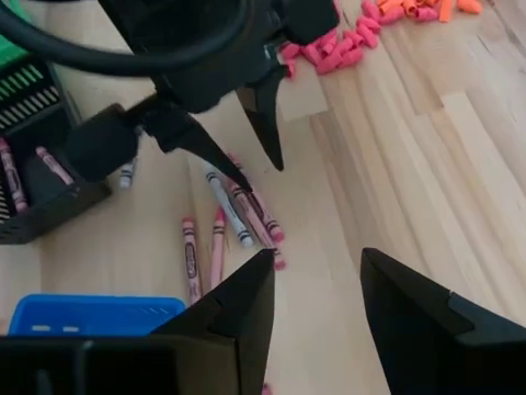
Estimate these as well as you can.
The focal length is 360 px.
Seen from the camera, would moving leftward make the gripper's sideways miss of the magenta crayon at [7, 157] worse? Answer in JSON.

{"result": "no"}

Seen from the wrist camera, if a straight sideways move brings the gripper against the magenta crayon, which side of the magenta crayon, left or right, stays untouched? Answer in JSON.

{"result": "left"}

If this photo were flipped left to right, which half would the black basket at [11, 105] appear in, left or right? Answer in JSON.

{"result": "right"}

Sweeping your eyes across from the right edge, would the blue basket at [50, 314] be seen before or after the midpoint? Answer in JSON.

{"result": "after"}

